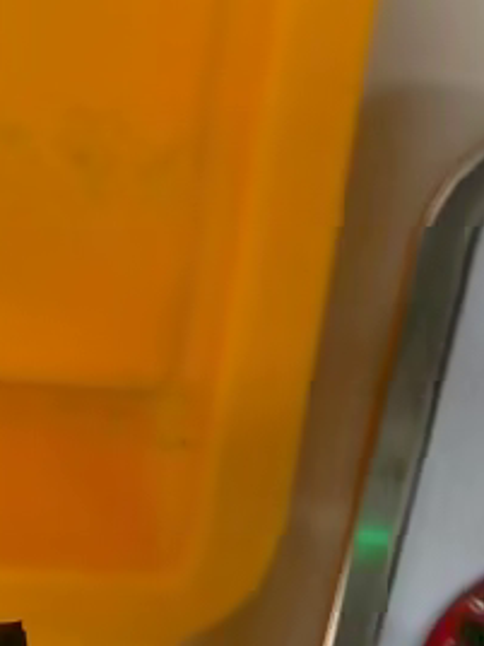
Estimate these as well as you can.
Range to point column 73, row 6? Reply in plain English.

In this image, the depth of point column 73, row 6 is roughly 20.7 centimetres.

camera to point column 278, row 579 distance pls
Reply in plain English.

In camera coordinates, point column 278, row 579 has a depth of 27.8 centimetres.

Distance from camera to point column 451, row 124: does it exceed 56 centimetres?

No

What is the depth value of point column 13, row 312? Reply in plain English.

Measured from the camera, point column 13, row 312 is 23.5 centimetres away.

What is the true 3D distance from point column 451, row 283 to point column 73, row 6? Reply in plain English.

distance from point column 451, row 283 to point column 73, row 6 is roughly 10.5 centimetres

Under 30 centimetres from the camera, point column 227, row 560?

Yes

